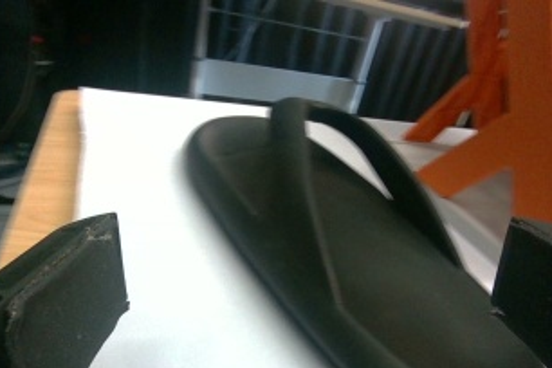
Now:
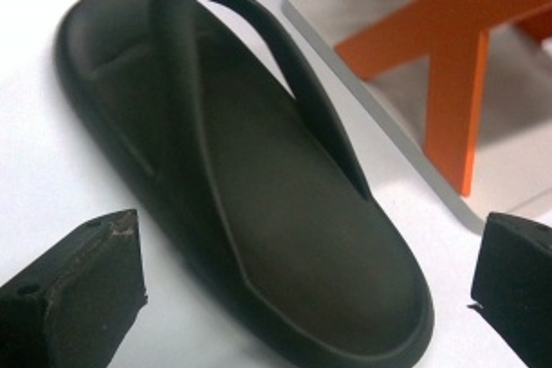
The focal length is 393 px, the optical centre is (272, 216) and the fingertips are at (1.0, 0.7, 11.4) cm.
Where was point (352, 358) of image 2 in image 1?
out of view
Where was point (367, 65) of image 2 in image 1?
[448, 183]
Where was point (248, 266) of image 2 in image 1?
[341, 292]
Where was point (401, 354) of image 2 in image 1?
out of view
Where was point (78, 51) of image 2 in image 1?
[206, 144]
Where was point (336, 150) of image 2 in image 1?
[427, 228]
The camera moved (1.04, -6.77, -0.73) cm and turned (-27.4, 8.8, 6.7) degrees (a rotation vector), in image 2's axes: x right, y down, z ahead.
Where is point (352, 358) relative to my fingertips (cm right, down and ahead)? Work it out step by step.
Same point in image 1: out of view, so can't triangulate
Depth by eye ≈ 15.2 cm
Right of the camera = (x - centre x) · depth / focal length = (352 - 272) · 15.2 / 393 = 3.1 cm
Down from the camera = (y - centre y) · depth / focal length = (358 - 216) · 15.2 / 393 = 5.5 cm
Offset = (right, down, depth) - fingertips = (3.1, 5.5, 15.2) - (1.0, 0.7, 11.4) = (2.1, 4.8, 3.8) cm
Is that point where the fingertips would close? no
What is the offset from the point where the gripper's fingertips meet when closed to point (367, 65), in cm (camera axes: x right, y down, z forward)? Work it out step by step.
Same point in image 1: (448, 183)
Lens distortion: small
Without the rotation = (448, 183) rotated by (27.4, -8.8, -6.7) degrees = (386, -44)
Shift in y = -44 - 65 = -109 px
Pixels from centre = -44 - 216 = -260 px
Depth = (focal length · move down - pixels from centre · move ahead) / shift = (393 · (-6.77) - (-260) · (-0.73)) / (-109) = (-2660.61 - 189.8) / (-109) = -2850.41 / (-109) = 26.2 cm
Right of the camera = (x - centre x) · depth / focal length = (367 - 272) · 26.2 / 393 = 6.3 cm
Down from the camera = (y - centre y) · depth / focal length = (65 - 216) · 26.2 / 393 = -10.1 cm
Offset = (right, down, depth) - fingertips = (6.3, -10.1, 26.2) - (1.0, 0.7, 11.4) = (5.3, -10.8, 14.8) cm
Is that point where the fingertips would close? no
